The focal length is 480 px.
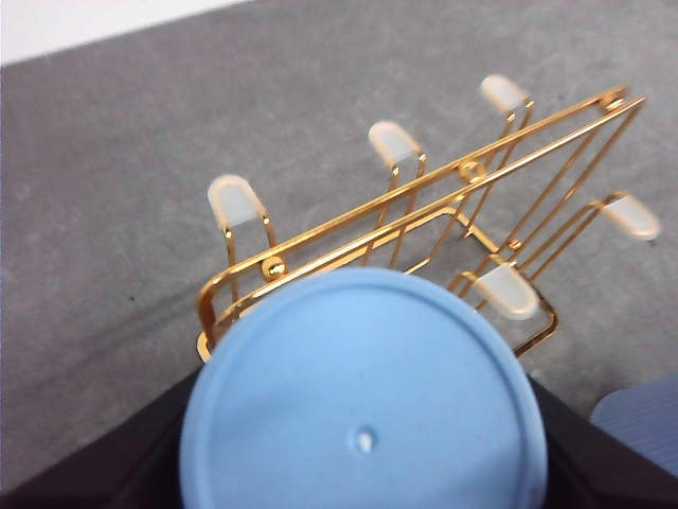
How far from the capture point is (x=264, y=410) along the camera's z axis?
0.252ft

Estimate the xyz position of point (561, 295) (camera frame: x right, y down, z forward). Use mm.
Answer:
(162, 32, 374)

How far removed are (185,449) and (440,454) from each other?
39mm

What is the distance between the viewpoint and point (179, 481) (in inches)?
2.96

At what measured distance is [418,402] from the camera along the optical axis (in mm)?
79

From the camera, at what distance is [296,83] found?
1.557ft

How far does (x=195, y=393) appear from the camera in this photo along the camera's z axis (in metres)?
0.076

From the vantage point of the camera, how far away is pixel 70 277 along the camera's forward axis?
13.38 inches

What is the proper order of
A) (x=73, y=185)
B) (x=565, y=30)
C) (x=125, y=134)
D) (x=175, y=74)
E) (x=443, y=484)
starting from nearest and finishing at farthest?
(x=443, y=484) → (x=73, y=185) → (x=125, y=134) → (x=175, y=74) → (x=565, y=30)

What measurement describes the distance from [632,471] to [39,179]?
0.432 meters

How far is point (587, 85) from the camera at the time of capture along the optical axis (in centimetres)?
52.3

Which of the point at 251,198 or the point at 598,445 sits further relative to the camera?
the point at 251,198

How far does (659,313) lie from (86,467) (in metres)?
0.410

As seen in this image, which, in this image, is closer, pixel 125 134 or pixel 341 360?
pixel 341 360

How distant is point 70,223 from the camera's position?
14.29 inches

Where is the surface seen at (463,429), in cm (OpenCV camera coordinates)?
(1.8, 2.8, 7.8)

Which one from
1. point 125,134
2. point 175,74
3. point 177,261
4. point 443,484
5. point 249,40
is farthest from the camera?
point 249,40

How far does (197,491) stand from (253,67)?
1.547 ft

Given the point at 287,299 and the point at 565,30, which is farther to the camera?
the point at 565,30

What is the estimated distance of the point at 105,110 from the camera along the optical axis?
0.428m

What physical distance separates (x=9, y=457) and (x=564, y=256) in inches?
15.96

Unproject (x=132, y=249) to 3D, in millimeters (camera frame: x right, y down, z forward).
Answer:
(-162, -3, 357)
